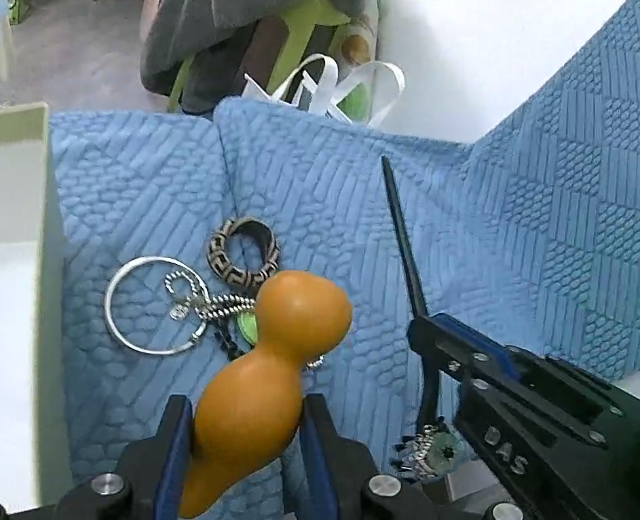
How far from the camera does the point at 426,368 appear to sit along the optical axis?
19.9 cm

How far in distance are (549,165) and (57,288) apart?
1.684 ft

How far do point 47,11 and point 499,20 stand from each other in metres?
1.384

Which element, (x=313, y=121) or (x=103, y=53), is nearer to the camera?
(x=313, y=121)

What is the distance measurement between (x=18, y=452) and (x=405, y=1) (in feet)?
3.250

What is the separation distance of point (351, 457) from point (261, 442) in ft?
0.084

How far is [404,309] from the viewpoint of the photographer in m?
0.332

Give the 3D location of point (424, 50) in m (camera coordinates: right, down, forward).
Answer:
(0.228, -0.426, 0.760)

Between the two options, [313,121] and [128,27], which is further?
[128,27]

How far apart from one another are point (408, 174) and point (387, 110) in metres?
0.261

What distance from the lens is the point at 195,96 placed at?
2.865ft

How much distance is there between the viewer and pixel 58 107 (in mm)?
826

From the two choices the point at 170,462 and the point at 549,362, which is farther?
the point at 549,362

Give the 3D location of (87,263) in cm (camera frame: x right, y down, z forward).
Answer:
(-14.3, 0.0, 23.0)

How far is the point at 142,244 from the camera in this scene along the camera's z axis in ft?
0.834

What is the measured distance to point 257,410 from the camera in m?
0.100

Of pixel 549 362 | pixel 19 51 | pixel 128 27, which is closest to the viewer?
pixel 549 362

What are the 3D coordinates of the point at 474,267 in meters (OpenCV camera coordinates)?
(0.163, 0.005, 0.419)

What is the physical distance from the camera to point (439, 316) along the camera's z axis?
212 millimetres

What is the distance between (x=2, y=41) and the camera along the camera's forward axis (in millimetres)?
576

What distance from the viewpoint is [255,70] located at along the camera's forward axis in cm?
80.2

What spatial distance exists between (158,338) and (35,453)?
0.143m

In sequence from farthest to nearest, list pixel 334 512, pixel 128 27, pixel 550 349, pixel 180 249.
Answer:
pixel 128 27 > pixel 550 349 > pixel 180 249 > pixel 334 512
